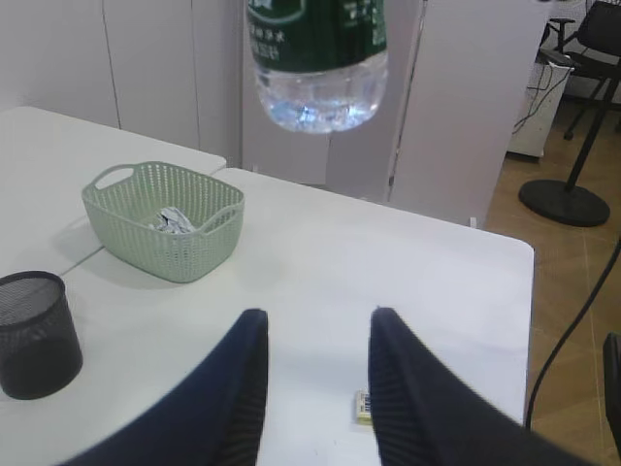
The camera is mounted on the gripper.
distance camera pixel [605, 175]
264.4 centimetres
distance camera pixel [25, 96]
115.2 centimetres
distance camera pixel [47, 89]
119.8 centimetres
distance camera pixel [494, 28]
153.5 centimetres
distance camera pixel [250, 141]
207.6 centimetres
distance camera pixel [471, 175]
181.3 centimetres
